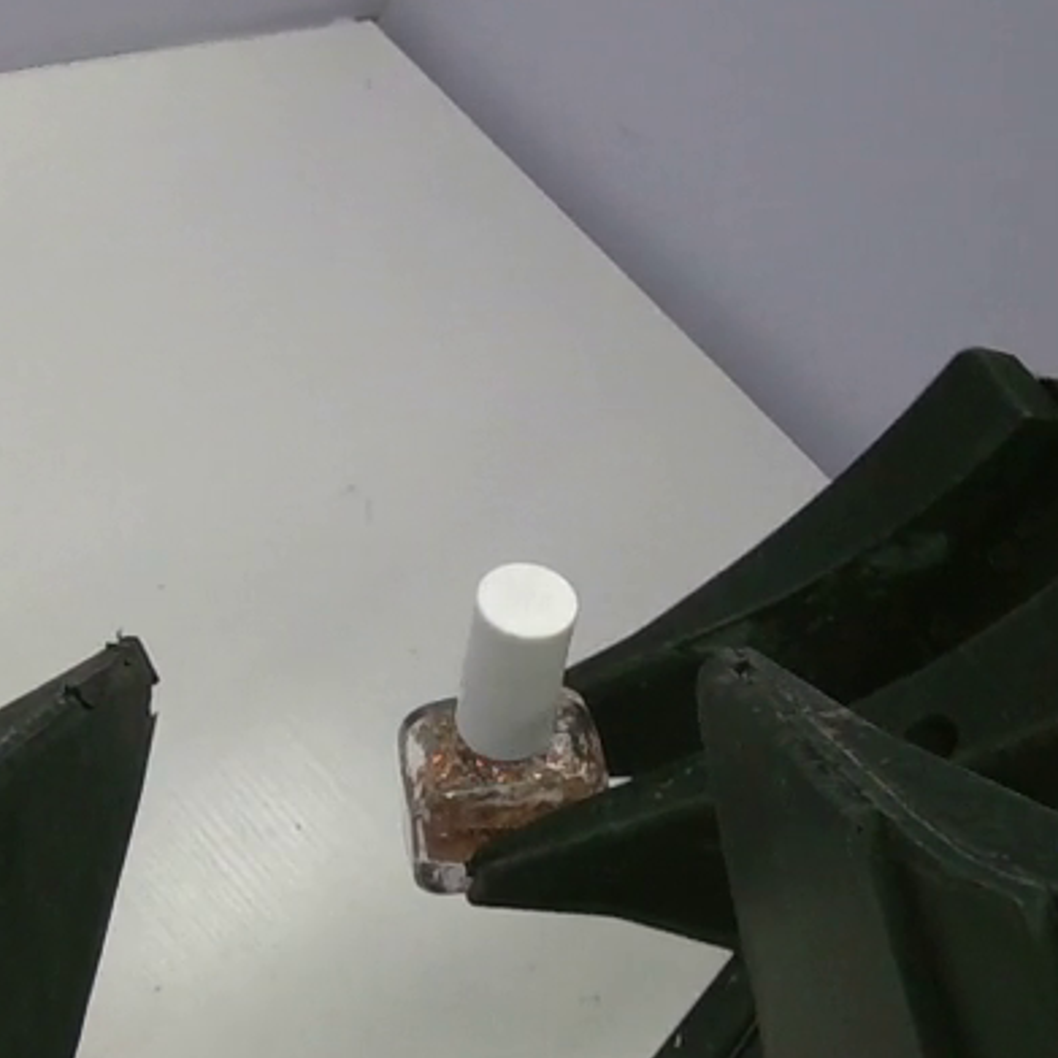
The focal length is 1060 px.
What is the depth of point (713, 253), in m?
0.830
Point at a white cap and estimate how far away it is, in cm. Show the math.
Position in the image: (529, 607)
Edge pixels: (465, 652), (561, 670)
Span in the image = sqrt((561 - 465)^2 + (670 - 652)^2) = 98 px
True span ≈ 1.5 cm
Depth = focal length * true span / span in the image = 1060 * 1.5 / 98 = 16.2 cm
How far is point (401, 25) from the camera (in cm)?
93.6
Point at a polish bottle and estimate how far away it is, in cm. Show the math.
Position in the image: (499, 756)
Edge pixels: (402, 742), (589, 710)
Span in the image = sqrt((589 - 402)^2 + (742 - 710)^2) = 190 px
True span ≈ 3.4 cm
Depth = focal length * true span / span in the image = 1060 * 3.4 / 190 = 19.0 cm
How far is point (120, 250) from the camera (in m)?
0.654
